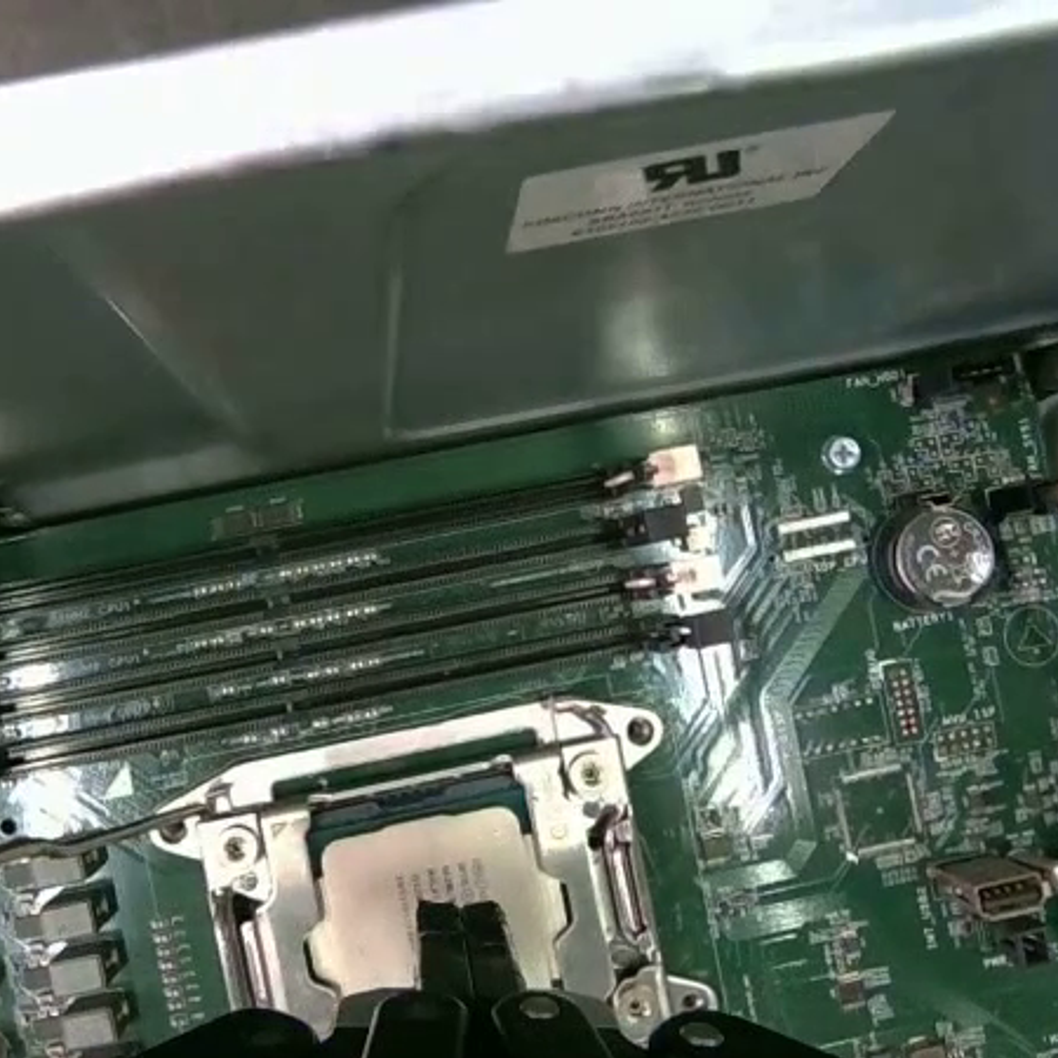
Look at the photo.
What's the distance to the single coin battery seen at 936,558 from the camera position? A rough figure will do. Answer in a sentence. The single coin battery seen at 936,558 sits about 18 centimeters away.
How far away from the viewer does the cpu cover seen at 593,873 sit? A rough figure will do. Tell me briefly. 18 centimeters.
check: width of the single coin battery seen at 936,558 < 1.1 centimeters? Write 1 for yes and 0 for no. 0
